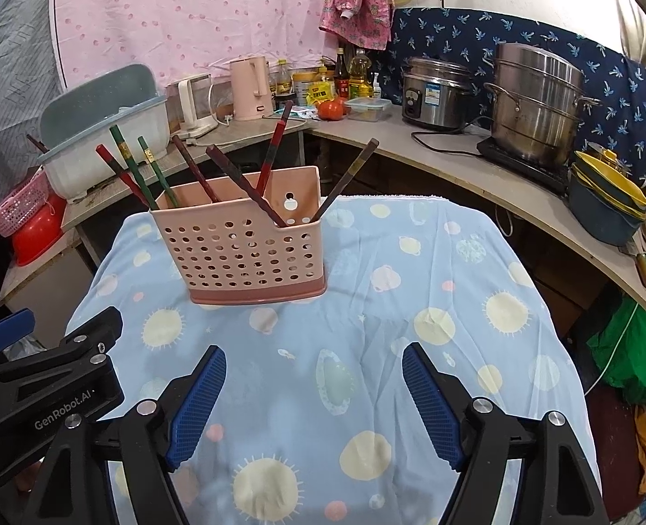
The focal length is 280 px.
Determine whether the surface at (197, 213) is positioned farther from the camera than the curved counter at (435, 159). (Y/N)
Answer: N
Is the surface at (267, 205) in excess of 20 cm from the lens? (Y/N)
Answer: Y
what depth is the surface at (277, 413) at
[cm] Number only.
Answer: 24.2
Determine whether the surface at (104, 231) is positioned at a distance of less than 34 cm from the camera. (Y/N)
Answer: N
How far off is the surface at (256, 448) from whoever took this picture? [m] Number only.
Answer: 0.215
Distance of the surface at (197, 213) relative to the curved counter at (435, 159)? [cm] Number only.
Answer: 60.2
